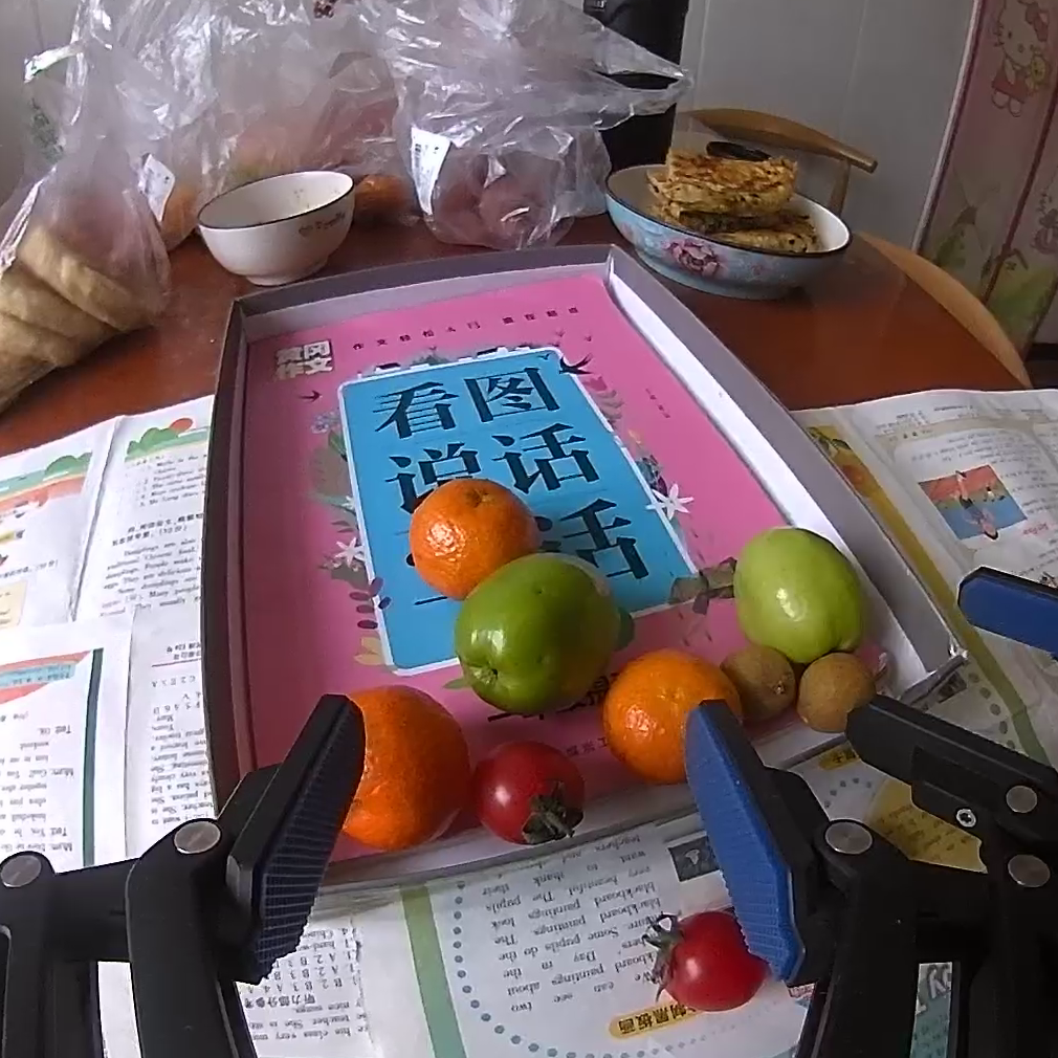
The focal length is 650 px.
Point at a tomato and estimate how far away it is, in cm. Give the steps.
Location: (529, 792)
Edge pixels: (472, 792), (585, 792)
Size in pixels = 585 - 472 = 113 px
Actual size ≈ 2.8 cm
Depth = focal length × actual size / size in pixels = 650 × 2.8 / 113 = 16.1 cm
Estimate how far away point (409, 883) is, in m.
0.135
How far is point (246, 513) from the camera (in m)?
0.245
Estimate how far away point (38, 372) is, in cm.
31.4
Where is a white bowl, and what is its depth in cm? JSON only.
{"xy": [279, 228], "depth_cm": 35.1}
